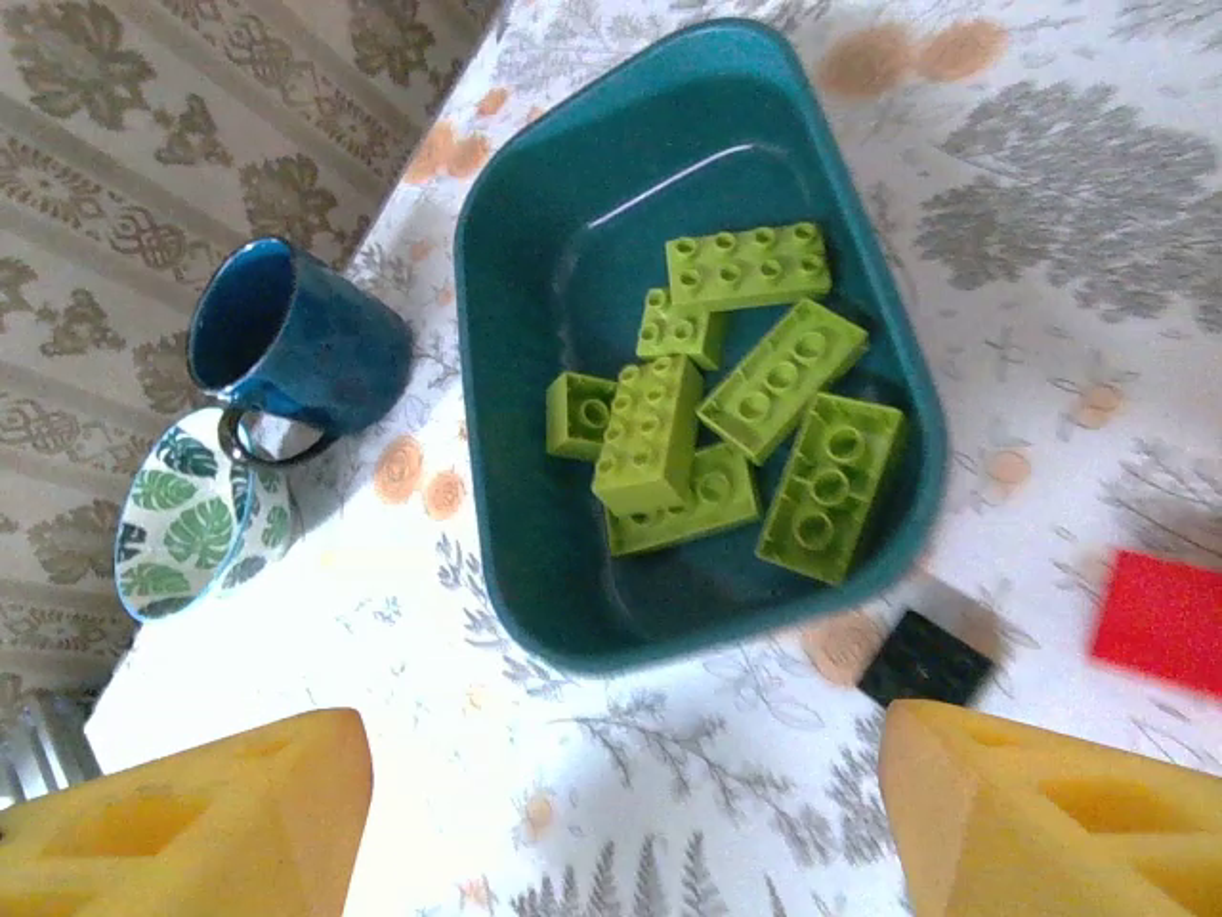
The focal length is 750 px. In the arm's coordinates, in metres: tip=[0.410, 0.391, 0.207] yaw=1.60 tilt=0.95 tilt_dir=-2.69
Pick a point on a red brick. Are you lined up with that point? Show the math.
Red brick: pixel (1161, 621)
Where the gripper would land if lowered vertically: (910, 755)
Gap right in the image ≈ 0.076 m
Gap up in the image ≈ 0.030 m
Image right, in the arm's axes = (cos(yaw), sin(yaw)) = (cos(1.60), sin(1.60)) = (-0.029, 1.000)
Image up, in the arm's axes = (-sin(yaw), cos(yaw)) = (-1.000, -0.029)
Move = gap right × image right + gap up × image up = 0.076 × (-0.029, 1.000) + 0.030 × (-1.000, -0.029) = (-0.032, 0.075) m
Target = tip + move = (0.410, 0.391) + (-0.032, 0.075) = (0.378, 0.466) m
Distance to move = √((-0.032)² + 0.075²) = 0.082 m
Lined up (within 0.02 m)? 0.082 ≥ 0.02, so no
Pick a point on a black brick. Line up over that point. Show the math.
Black brick: pixel (925, 656)
Where the gripper would land if lowered vertically: (910, 755)
Gap right in the image ≈ 0.013 m
Gap up in the image ≈ 0.029 m
Image right, in the arm's axes = (cos(yaw), sin(yaw)) = (cos(1.60), sin(1.60)) = (-0.029, 1.000)
Image up, in the arm's axes = (-sin(yaw), cos(yaw)) = (-1.000, -0.029)
Move = gap right × image right + gap up × image up = 0.013 × (-0.029, 1.000) + 0.029 × (-1.000, -0.029) = (-0.029, 0.012) m
Target = tip + move = (0.410, 0.391) + (-0.029, 0.012) = (0.381, 0.403) m
Distance to move = √((-0.029)² + 0.012²) = 0.031 m
Lined up before moving (within 0.02 m)? 0.031 ≥ 0.02, so no
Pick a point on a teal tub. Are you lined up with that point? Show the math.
Teal tub: pixel (501, 287)
Where the gripper would land if lowered vertically: (910, 755)
Gap right in the image ≈ -0.139 m
Gap up in the image ≈ 0.206 m
Image right, in the arm's axes = (cos(yaw), sin(yaw)) = (cos(1.60), sin(1.60)) = (-0.029, 1.000)
Image up, in the arm's axes = (-sin(yaw), cos(yaw)) = (-1.000, -0.029)
Move = gap right × image right + gap up × image up = -0.139 × (-0.029, 1.000) + 0.206 × (-1.000, -0.029) = (-0.202, -0.145) m
Target = tip + move = (0.410, 0.391) + (-0.202, -0.145) = (0.208, 0.246) m
Distance to move = √((-0.202)² + (-0.145)²) = 0.249 m
Lined up (within 0.02 m)? 0.249 ≥ 0.02, so no
